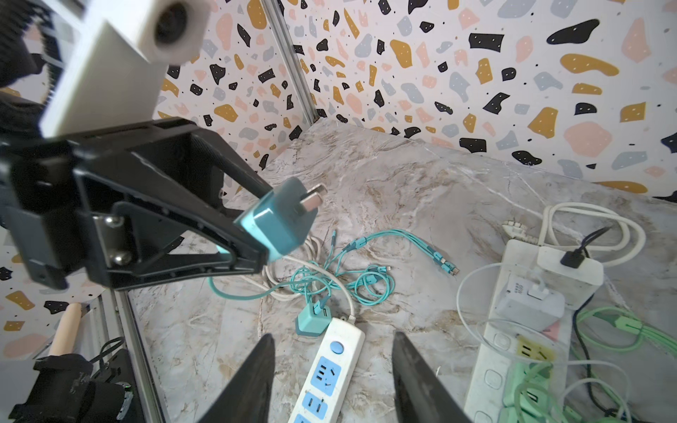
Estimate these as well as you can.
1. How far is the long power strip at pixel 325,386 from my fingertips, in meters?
Looks like 0.27 m.
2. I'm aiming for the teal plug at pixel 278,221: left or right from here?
Hmm, left.
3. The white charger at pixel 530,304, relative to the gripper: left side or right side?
My answer: right.
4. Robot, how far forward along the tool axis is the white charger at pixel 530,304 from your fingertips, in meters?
Approx. 0.12 m.
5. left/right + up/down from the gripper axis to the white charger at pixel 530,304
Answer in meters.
Move 0.21 m right and 0.11 m down.
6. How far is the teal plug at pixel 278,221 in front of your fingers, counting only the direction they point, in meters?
0.03 m more.
